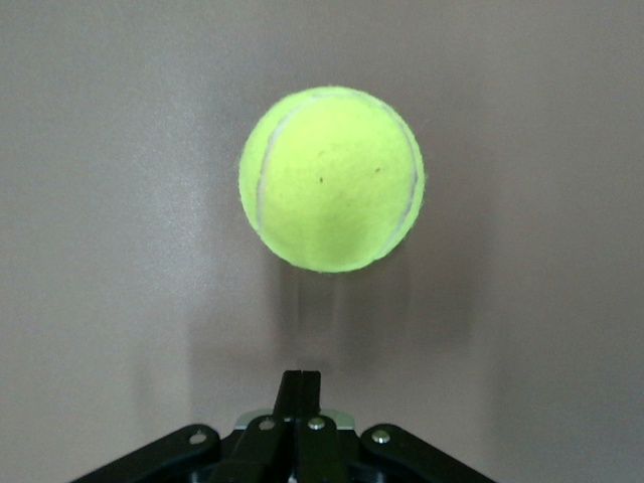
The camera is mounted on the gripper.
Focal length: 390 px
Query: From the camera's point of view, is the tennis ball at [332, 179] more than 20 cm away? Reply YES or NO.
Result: NO.
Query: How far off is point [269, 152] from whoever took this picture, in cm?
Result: 10.7 cm.
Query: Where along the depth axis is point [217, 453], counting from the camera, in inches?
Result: 4.3 in.
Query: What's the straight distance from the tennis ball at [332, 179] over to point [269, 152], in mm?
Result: 19 mm.
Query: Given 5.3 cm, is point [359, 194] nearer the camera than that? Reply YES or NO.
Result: NO.
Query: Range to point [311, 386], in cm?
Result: 14.6 cm.
